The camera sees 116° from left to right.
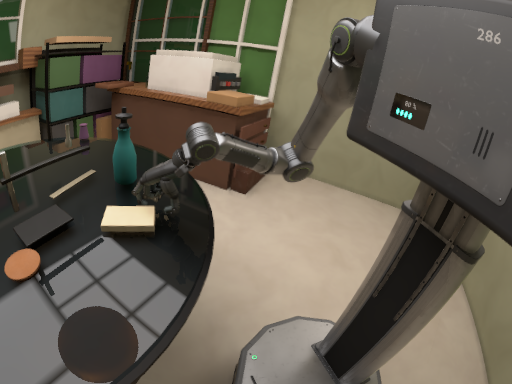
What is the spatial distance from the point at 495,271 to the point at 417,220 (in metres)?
1.70

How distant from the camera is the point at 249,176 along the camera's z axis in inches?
91.72

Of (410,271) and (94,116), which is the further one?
(94,116)

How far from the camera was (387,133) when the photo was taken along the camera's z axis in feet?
1.15

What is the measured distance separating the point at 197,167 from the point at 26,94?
2.51 metres

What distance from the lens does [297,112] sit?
9.183 ft

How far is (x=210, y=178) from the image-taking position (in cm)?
241.9

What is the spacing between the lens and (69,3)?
6.644 ft

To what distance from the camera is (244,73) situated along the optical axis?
2803mm

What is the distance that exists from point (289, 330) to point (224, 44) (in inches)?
119.72

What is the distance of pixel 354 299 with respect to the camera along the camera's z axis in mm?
682

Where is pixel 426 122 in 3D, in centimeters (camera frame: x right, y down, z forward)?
(23.6, -9.6, 28.5)

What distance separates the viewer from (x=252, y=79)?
9.184 feet

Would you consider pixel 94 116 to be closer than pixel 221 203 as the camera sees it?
No

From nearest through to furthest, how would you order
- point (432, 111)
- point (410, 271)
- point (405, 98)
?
point (432, 111) → point (405, 98) → point (410, 271)

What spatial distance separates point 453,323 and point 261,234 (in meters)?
1.64

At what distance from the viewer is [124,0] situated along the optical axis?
9.196ft

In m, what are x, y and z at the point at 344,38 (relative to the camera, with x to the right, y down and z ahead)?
(0.177, -0.307, 0.420)

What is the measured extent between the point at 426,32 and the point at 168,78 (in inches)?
98.64

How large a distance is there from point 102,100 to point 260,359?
3.21 m

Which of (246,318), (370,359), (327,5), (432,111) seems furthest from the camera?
(327,5)

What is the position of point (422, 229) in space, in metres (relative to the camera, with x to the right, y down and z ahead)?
(0.375, 0.085, 0.481)

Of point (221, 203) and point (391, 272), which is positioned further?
point (221, 203)
